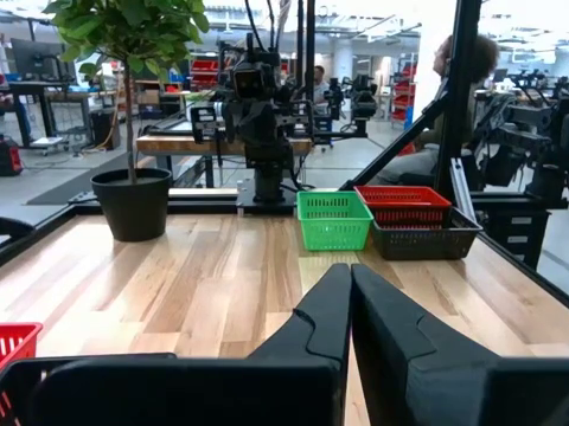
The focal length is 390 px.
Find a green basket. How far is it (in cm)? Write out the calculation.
Position in the image: (334, 232)
Edges: (299, 221), (371, 221)
Size in the image = 371 − 299 = 72 px
Actual size ≈ 11.2 cm
Distance = focal length × actual size ÷ size in the image = 390 × 11.2 ÷ 72 = 60.7 cm
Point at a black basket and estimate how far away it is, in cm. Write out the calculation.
Position in the image: (406, 241)
Edges: (376, 246), (480, 229)
Size in the image = √((480 − 376)² + (246 − 229)²) = 105 px
Actual size ≈ 15.8 cm
Distance = focal length × actual size ÷ size in the image = 390 × 15.8 ÷ 105 = 58.7 cm
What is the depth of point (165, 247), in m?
0.609
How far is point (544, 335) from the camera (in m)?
0.418
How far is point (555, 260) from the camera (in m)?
2.709
